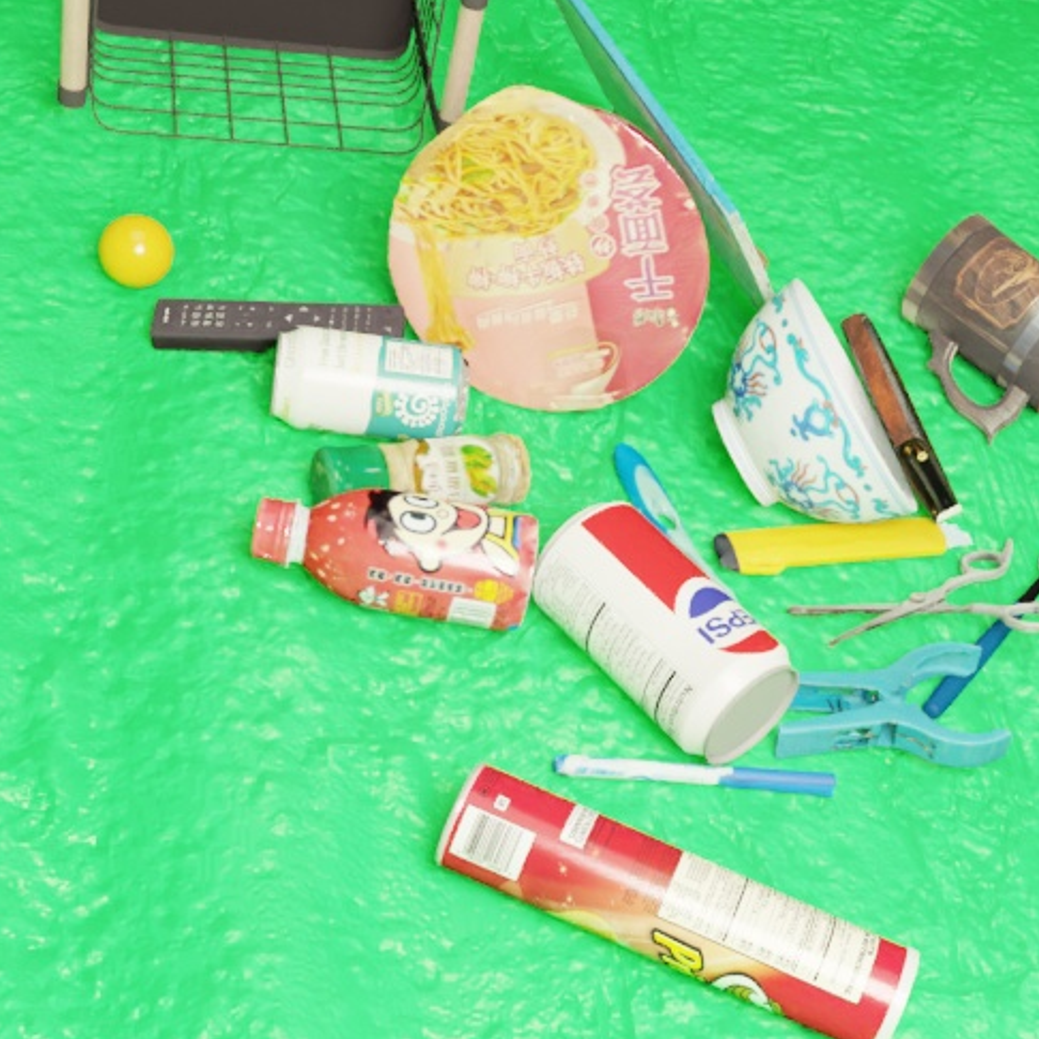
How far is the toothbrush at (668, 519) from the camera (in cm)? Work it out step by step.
Edge pixels: (626, 443), (711, 579)
Actual size across the view: about 8.7 cm
Size in the image = sqrt((711 - 626)^2 + (579 - 443)^2) = 160 px
Focal length: about 1960 px
Depth = focal length * actual size / size in the image = 1960 * 8.7 / 160 = 106.6 cm
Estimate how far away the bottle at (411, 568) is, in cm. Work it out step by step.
Edge pixels: (255, 527), (534, 577)
Actual size across the view: about 14.1 cm
Size in the image = sqrt((534 - 255)^2 + (577 - 527)^2) = 283 px
Depth = focal length * actual size / size in the image = 1960 * 14.1 / 283 = 97.7 cm
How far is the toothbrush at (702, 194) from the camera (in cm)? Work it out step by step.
Edge pixels: (637, 118), (760, 291)
Actual size across the view: about 13.9 cm
Size in the image = sqrt((760 - 637)^2 + (291 - 118)^2) = 212 px
Depth = focal length * actual size / size in the image = 1960 * 13.9 / 212 = 128.5 cm
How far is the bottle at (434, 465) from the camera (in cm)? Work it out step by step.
Edge pixels: (311, 469), (531, 469)
Actual size across the view: about 11.6 cm
Size in the image = 531 - 311 = 220 px
Depth = focal length * actual size / size in the image = 1960 * 11.6 / 220 = 103.3 cm
